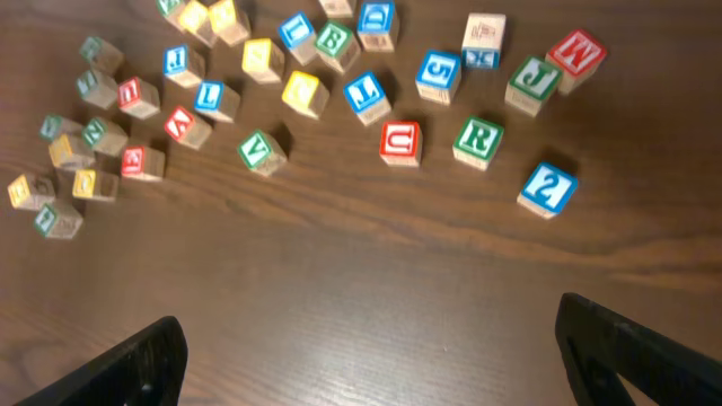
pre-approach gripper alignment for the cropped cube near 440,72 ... right 2.6 in, up 1.7 in
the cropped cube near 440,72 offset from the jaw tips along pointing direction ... 9.8 in
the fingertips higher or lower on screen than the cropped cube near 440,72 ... lower
